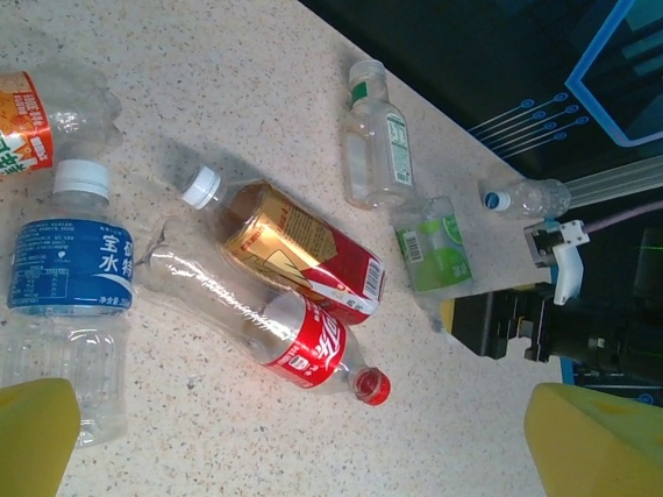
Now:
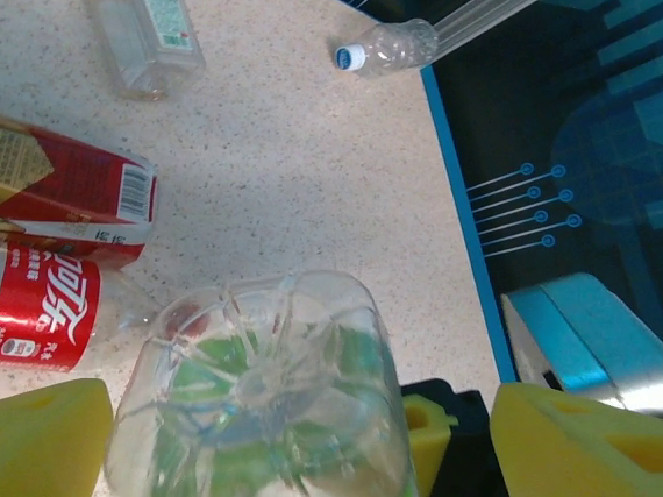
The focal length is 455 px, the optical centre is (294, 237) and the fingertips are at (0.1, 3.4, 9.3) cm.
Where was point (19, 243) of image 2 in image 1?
[301, 293]
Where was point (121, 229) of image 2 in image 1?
[362, 301]
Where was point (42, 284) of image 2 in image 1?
[320, 326]
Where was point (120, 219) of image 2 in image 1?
[364, 295]
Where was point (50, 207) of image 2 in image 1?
[331, 277]
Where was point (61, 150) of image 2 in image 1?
[342, 242]
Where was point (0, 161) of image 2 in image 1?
[315, 242]
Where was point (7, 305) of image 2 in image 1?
[303, 334]
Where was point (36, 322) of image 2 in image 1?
[313, 349]
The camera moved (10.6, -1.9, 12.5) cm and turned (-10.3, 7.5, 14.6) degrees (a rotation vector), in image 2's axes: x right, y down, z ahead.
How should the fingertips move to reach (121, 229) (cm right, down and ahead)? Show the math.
Match in image 1: (362, 301)
Lens distortion: small
Without the rotation = (362, 301) rotated by (10.3, -7.5, -14.6) degrees = (306, 208)
Shift in x = 306 - 121 = 185 px
Pixels from centre = 306 - 294 = 12 px
Depth = (focal length * move right - pixels from centre * move ahead) / shift = (455 * 10.6 - 12 * 12.5) / 185 = (4823 - 150) / 185 = 4673 / 185 = 25.3 cm
Right of the camera = (x - centre x) * depth / focal length = (121 - 294) * 25.3 / 455 = -9.6 cm
Down from the camera = (y - centre y) * depth / focal length = (229 - 237) * 25.3 / 455 = -0.4 cm
From the fingertips = (right, down, depth) - fingertips = (-9.6, -0.4, 25.3) - (0.1, 3.4, 9.3) = (-9.7, -3.8, 16.0) cm
Between the fingers? no
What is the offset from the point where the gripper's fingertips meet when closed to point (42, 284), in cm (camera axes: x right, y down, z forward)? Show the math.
Match in image 1: (320, 326)
Lens distortion: small
Without the rotation = (320, 326) rotated by (10.3, -7.5, -14.6) degrees = (272, 242)
Shift in x = 272 - 42 = 230 px
Pixels from centre = 272 - 294 = -22 px
Depth = (focal length * move right - pixels from centre * move ahead) / shift = (455 * 10.6 - (-22) * 12.5) / 230 = (4823 - (-275)) / 230 = 5098 / 230 = 22.2 cm
Right of the camera = (x - centre x) * depth / focal length = (42 - 294) * 22.2 / 455 = -12.3 cm
Down from the camera = (y - centre y) * depth / focal length = (284 - 237) * 22.2 / 455 = 2.3 cm
From the fingertips = (right, down, depth) - fingertips = (-12.3, 2.3, 22.2) - (0.1, 3.4, 9.3) = (-12.4, -1.1, 12.9) cm
Between the fingers? no
